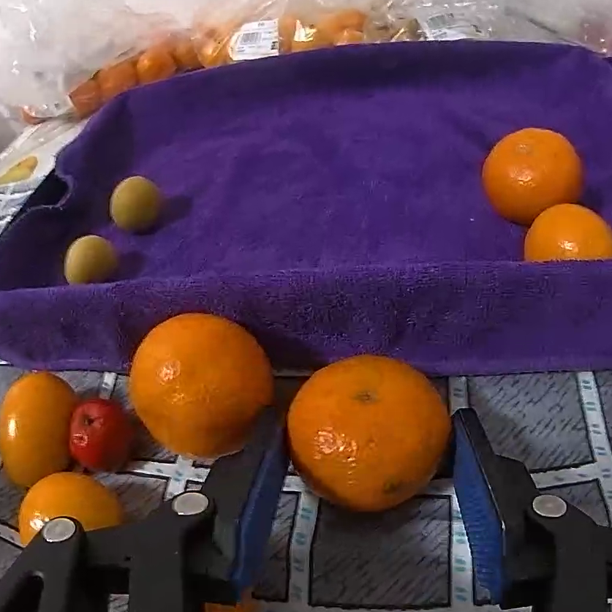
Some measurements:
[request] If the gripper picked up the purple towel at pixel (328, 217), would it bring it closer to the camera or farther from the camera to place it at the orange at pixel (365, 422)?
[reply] closer
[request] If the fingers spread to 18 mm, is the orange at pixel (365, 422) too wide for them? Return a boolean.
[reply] true
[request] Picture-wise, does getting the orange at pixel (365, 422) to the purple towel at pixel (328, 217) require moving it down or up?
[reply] up
